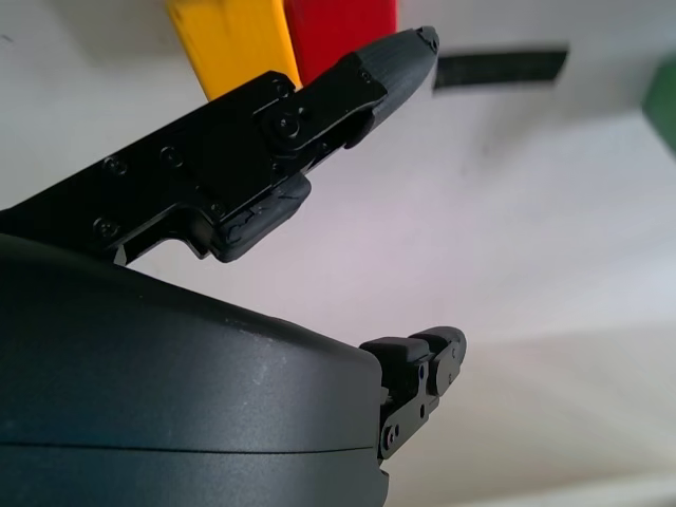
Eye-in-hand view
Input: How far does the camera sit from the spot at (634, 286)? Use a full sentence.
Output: The distance between the camera and the spot at (634, 286) comes out to 53.9 centimetres.
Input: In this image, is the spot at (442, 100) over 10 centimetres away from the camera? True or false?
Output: true
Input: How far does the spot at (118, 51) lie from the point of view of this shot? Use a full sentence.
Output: The distance between the lens and the spot at (118, 51) is 22.5 centimetres.
